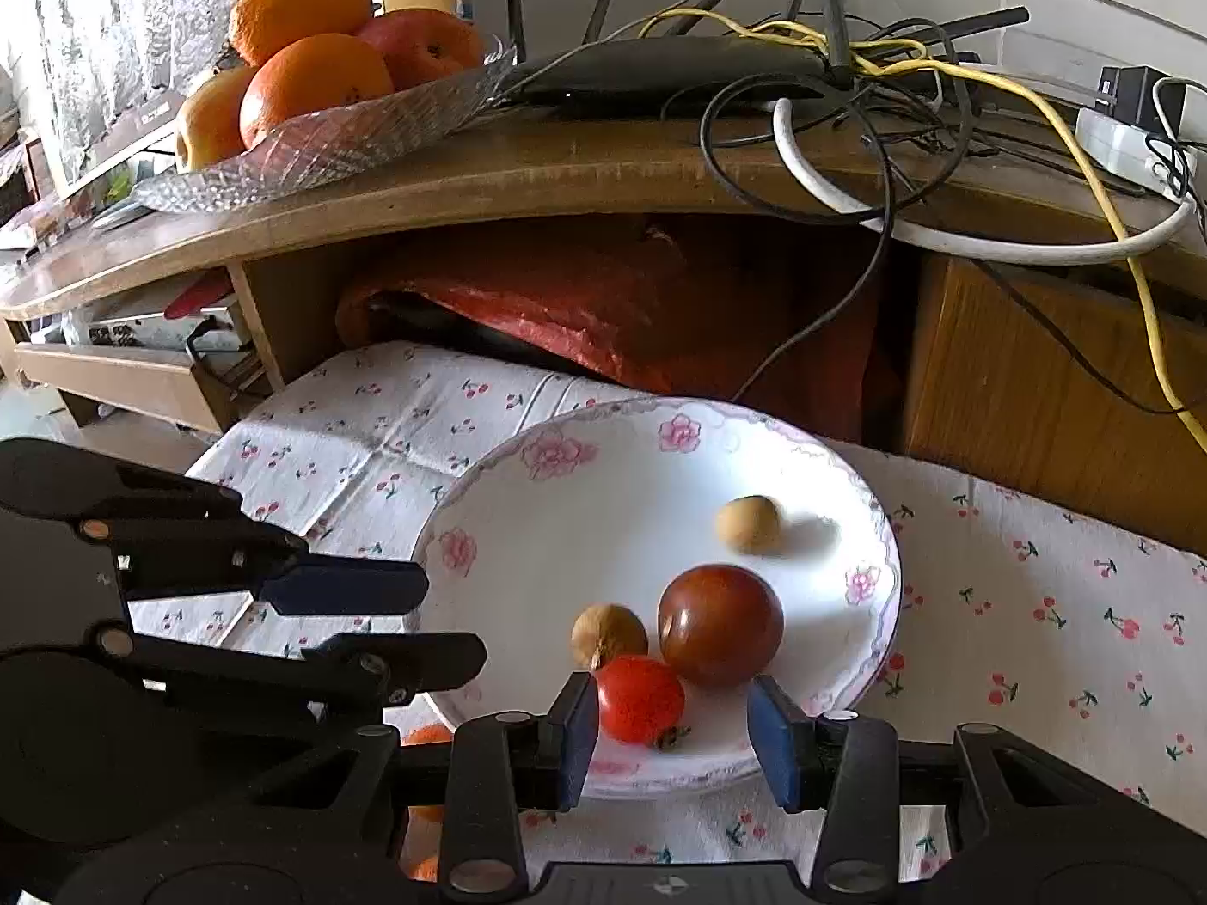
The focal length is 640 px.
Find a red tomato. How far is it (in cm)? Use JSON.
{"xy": [639, 690], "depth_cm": 19.0}
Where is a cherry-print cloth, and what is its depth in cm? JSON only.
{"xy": [1074, 632], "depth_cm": 21.9}
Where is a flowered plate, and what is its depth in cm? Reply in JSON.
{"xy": [596, 504], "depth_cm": 27.6}
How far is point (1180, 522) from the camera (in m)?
0.23
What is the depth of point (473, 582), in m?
0.24
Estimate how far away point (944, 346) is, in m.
0.24
